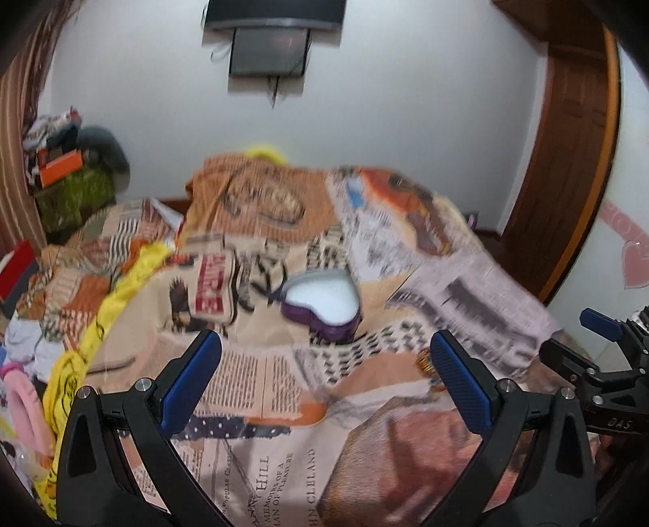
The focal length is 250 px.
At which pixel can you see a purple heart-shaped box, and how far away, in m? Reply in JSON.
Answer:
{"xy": [323, 304], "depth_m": 0.294}

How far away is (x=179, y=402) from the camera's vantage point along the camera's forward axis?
0.065 m

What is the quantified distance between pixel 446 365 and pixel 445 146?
172.7cm

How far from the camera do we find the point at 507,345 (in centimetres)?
23.5

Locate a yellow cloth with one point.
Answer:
(102, 316)

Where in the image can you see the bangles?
(427, 364)

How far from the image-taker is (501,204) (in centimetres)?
175.9

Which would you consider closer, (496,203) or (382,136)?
(382,136)

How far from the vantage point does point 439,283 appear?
1.083 ft

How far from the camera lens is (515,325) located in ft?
0.914

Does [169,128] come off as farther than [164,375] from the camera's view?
Yes

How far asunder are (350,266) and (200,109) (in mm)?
1298

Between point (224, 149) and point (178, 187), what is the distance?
15.01 inches

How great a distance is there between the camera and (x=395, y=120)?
127.9 centimetres

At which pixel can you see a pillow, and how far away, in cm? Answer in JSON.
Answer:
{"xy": [252, 199], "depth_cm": 55.5}

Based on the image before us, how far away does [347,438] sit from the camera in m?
0.150

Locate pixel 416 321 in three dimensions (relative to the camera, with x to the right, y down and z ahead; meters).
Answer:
(0.101, 0.067, 0.258)

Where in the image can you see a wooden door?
[568, 162]

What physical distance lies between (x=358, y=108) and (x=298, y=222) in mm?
1020

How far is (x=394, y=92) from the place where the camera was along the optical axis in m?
1.169

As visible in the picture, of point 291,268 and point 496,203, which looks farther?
point 496,203

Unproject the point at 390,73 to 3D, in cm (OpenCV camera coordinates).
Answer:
(37.4, -107.3, 109.8)
